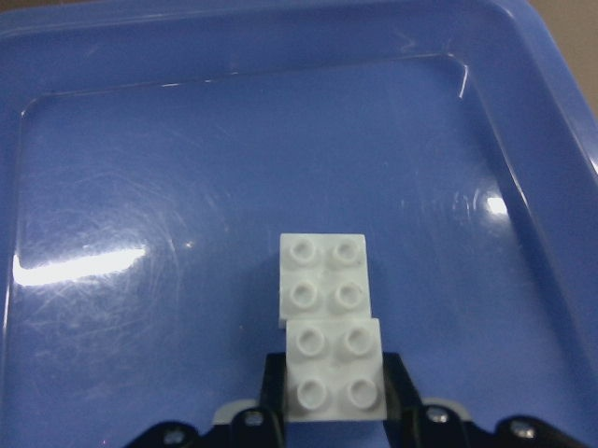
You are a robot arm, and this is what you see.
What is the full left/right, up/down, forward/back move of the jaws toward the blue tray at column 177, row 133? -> 6.9 centimetres left, 9.5 centimetres up, 5.2 centimetres forward
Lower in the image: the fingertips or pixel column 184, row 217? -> the fingertips
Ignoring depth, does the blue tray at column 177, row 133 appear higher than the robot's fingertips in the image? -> yes
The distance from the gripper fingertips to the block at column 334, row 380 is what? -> 2.1 centimetres
